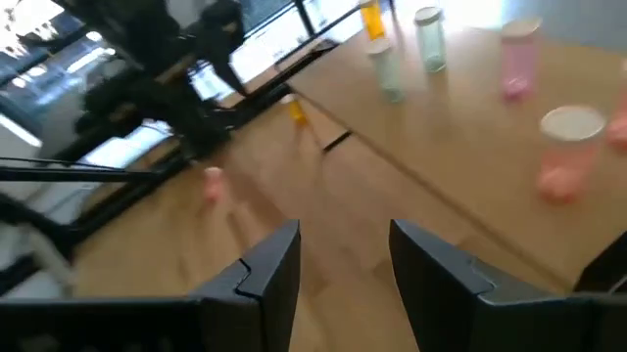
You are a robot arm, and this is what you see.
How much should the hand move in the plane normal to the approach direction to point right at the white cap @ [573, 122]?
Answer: To center the white cap @ [573, 122] on the tool axis, the gripper moves 5.1 in to the right and 0.9 in up.
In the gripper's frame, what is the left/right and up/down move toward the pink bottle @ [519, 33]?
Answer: Move the gripper 5.4 in to the right and 2.9 in up.
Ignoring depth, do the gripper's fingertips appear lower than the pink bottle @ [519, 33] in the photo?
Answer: Yes.
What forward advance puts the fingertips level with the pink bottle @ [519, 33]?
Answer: 6.3 in or so.
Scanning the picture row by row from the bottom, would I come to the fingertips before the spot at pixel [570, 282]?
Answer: No.
